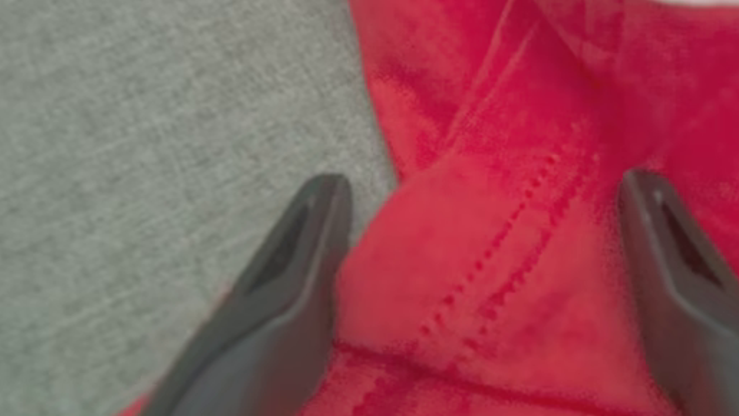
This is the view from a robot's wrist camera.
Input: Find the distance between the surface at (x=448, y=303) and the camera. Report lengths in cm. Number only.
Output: 9.1
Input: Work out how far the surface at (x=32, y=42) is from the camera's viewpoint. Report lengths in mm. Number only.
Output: 131
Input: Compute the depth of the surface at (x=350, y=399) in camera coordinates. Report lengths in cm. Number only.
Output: 9.1
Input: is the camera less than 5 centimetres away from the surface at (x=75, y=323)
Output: nope
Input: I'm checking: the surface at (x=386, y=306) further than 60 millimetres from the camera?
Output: yep
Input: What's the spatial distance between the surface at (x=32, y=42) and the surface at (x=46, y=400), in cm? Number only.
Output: 6.3
